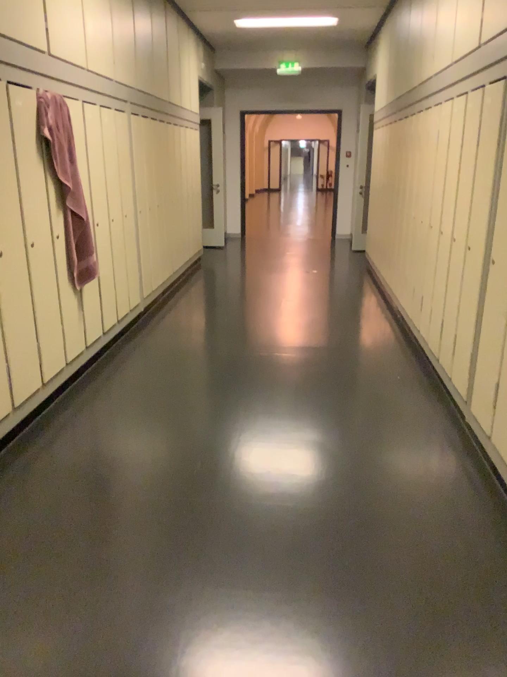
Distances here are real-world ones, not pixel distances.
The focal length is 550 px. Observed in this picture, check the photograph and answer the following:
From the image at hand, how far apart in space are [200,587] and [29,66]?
2663 mm

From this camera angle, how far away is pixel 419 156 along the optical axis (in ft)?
13.7

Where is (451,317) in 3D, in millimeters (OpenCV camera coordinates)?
(1145, -79, 3184)

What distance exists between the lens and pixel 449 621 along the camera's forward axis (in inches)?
69.8

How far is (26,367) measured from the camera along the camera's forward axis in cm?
293

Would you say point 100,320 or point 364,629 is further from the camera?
point 100,320

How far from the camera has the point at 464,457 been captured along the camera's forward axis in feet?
9.01

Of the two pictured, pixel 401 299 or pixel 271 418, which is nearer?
pixel 271 418

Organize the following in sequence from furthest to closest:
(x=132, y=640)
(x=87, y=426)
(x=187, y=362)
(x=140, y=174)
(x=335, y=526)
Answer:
1. (x=140, y=174)
2. (x=187, y=362)
3. (x=87, y=426)
4. (x=335, y=526)
5. (x=132, y=640)

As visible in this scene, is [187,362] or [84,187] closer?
[84,187]

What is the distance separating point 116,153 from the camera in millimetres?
4273

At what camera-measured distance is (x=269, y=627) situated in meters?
1.75

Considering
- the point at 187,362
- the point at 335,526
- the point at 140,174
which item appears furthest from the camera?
the point at 140,174

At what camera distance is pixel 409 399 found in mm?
3416

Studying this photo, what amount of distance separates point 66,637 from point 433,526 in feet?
4.64

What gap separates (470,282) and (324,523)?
1.46 m

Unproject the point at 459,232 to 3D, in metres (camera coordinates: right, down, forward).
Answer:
(1.15, -0.54, 3.06)

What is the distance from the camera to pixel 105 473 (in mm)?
2605

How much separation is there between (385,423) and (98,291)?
218cm

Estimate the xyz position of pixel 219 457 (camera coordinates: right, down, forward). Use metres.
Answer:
(-0.17, 0.63, 2.75)

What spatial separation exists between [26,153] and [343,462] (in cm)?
224

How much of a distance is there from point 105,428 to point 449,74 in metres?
2.84

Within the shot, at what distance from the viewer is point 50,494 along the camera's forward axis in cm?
244
